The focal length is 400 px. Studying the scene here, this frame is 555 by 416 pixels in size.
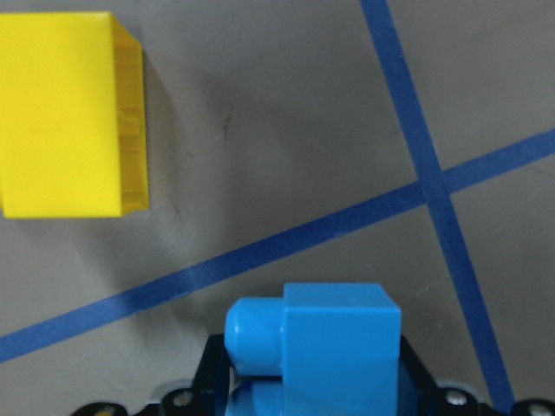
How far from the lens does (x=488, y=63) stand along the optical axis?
0.520 ft

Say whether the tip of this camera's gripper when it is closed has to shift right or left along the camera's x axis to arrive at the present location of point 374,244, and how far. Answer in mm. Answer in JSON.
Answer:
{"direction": "right", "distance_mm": 26}

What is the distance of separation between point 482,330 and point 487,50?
11.4 centimetres

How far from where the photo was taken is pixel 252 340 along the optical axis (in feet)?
0.438

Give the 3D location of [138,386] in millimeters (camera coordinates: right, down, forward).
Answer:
(-57, 72, 163)

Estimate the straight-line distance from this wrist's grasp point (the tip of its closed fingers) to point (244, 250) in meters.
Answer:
0.049

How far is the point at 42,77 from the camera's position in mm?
121

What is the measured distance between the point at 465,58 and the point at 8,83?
16.1 cm

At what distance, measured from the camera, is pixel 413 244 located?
6.44 inches

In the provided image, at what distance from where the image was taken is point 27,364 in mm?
160

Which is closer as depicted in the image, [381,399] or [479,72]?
[381,399]

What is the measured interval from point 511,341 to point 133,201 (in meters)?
0.162

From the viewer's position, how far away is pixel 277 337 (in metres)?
0.133

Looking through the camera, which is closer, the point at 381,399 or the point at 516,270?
the point at 381,399

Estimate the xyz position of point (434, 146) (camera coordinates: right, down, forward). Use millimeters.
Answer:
(61, -25, 160)

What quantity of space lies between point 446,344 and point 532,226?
6.0cm

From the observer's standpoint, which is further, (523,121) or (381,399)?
(523,121)

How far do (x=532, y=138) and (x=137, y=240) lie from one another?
16.3 cm

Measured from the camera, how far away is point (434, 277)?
165mm

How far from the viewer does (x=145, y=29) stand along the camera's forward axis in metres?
0.151

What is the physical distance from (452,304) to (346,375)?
0.213 ft

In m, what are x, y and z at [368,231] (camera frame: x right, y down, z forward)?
(0.036, 0.009, 0.162)

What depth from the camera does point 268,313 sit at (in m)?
0.138

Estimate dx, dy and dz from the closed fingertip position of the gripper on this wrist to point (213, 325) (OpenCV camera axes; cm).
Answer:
(-3.9, -1.1, 0.2)
